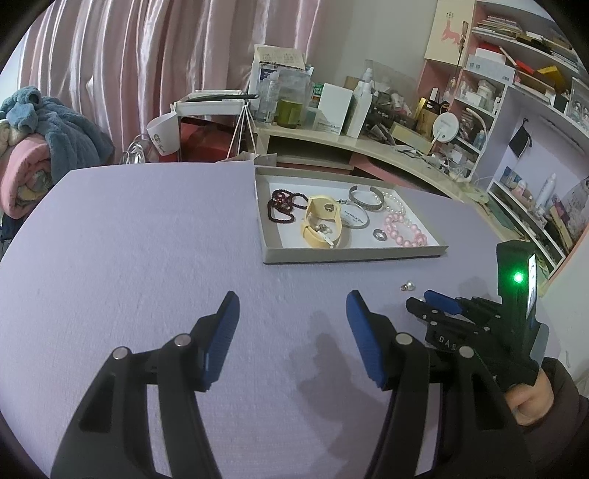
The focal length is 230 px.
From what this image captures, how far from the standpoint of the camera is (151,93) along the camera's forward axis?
2.177 ft

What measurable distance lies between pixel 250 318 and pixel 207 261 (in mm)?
83

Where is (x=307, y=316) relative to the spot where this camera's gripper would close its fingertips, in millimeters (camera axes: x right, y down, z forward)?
(14, 39, 82)

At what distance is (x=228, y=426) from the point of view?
123mm

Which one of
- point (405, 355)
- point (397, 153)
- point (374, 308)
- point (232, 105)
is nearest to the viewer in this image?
point (405, 355)

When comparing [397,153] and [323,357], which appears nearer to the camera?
[323,357]

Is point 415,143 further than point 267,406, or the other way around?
point 415,143

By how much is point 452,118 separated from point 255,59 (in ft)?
3.001

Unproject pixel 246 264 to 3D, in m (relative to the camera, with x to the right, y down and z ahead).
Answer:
(-0.052, 0.026, 0.246)

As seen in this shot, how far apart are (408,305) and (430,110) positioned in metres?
1.198

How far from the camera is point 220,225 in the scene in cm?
28.2

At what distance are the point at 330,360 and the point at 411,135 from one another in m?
1.063

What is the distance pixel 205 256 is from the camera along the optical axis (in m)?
0.241

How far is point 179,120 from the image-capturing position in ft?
1.741

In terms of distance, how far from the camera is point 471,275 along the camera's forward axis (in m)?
0.314

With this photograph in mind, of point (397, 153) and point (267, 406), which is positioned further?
point (397, 153)

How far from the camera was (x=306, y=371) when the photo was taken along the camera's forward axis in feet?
0.561

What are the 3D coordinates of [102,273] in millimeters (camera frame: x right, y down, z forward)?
(-216, 37, 186)

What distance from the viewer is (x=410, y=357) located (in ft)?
0.214

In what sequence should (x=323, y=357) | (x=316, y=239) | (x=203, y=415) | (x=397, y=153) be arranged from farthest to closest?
(x=397, y=153) → (x=316, y=239) → (x=323, y=357) → (x=203, y=415)

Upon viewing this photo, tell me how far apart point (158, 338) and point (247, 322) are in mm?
85

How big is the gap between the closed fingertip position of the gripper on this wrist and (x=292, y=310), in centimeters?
9.0

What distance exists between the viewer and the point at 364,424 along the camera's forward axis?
138 mm

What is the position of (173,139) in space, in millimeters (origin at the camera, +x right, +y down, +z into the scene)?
(-339, -285, 529)

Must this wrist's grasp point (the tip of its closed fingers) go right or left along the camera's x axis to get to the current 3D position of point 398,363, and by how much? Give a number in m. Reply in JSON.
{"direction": "right", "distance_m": 0.038}

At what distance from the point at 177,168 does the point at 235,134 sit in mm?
305

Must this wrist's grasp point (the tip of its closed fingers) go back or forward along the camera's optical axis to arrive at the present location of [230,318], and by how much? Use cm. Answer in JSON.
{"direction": "back", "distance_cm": 3.0}
